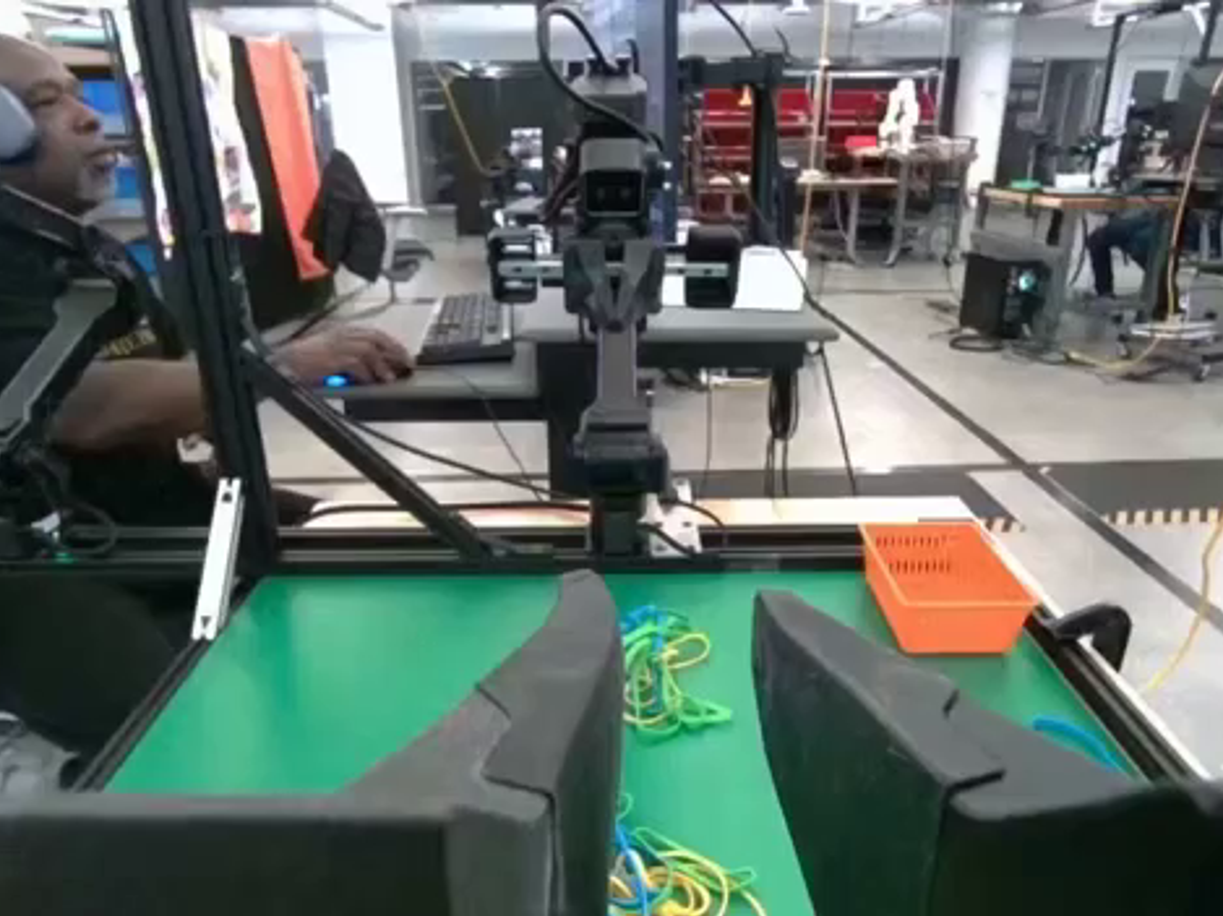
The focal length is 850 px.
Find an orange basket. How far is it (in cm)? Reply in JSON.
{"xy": [960, 578], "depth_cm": 79.8}
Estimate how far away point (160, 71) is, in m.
0.669
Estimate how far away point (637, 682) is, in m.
0.668
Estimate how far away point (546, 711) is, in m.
0.071
